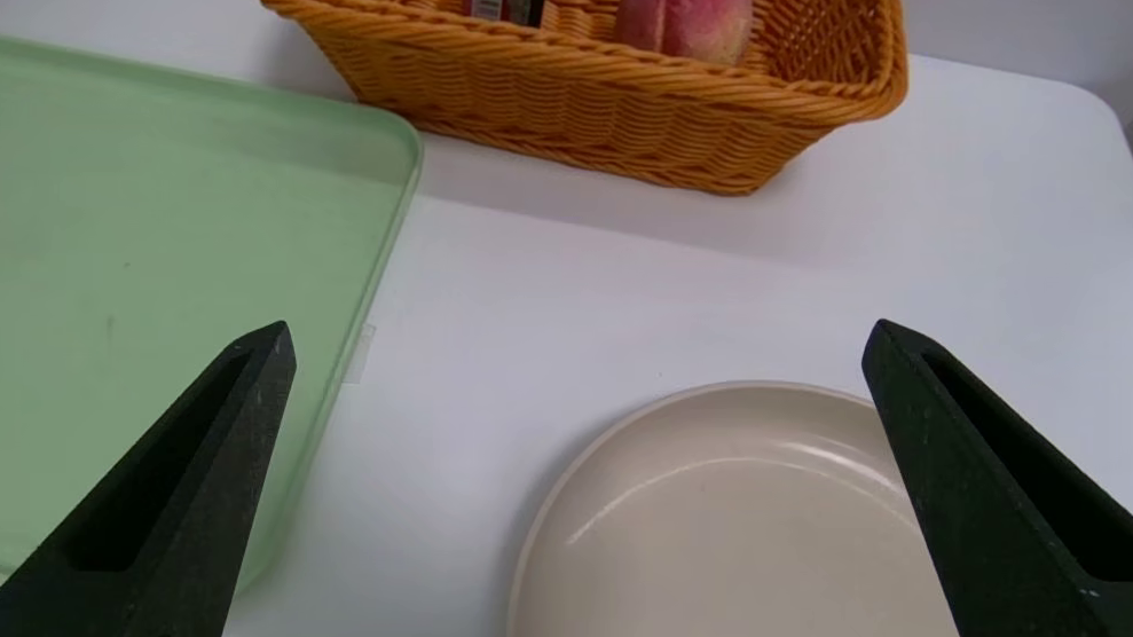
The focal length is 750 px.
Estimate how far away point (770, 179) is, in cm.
38.7
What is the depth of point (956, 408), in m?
0.102
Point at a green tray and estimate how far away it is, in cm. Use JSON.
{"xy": [61, 213], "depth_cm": 35.5}
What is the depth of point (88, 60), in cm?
40.5
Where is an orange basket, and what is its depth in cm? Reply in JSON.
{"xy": [549, 93], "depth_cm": 35.1}
